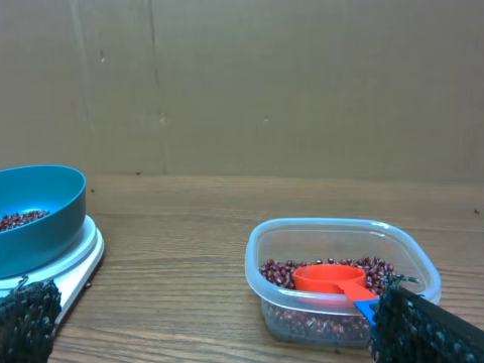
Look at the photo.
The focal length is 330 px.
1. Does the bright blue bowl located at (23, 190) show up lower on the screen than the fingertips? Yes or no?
No.
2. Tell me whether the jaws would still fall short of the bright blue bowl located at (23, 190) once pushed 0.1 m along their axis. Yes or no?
Yes
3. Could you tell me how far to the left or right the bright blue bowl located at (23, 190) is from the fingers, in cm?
Should be 26.3 cm left.
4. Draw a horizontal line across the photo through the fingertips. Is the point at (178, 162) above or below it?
The point at (178, 162) appears above the fingertips in the photo.
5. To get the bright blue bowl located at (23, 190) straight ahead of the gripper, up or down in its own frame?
It's down in the gripper's frame.
